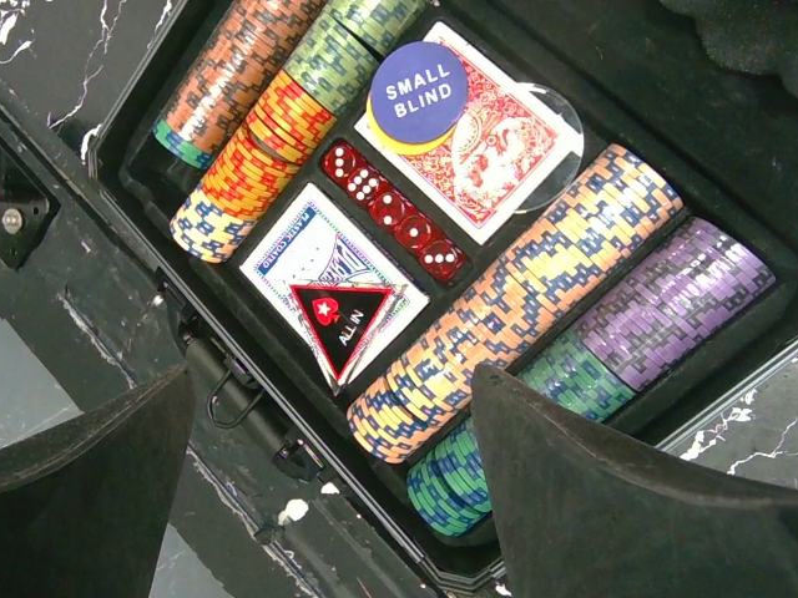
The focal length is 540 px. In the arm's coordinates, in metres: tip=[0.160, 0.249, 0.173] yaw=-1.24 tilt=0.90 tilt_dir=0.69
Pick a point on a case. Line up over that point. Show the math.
Case: at (712, 123)
Where the gripper would land: (431, 331)
Error right in the image ≈ 0.108 m
Error up in the image ≈ 0.081 m
Image right, in the arm's axes = (cos(yaw), sin(yaw)) = (cos(-1.24), sin(-1.24)) = (0.325, -0.946)
Image up, in the arm's axes = (-sin(yaw), cos(yaw)) = (0.946, 0.325)
Move = error right × image right + error up × image up = 0.108 × (0.325, -0.946) + 0.081 × (0.946, 0.325) = (0.112, -0.076) m
New position = tip + move = (0.160, 0.249) + (0.112, -0.076) = (0.272, 0.173) m
Length of the move = √(0.112² + (-0.076)²) = 0.135 m
Already lined up (within 0.02 m)? 0.135 ≥ 0.02, so no
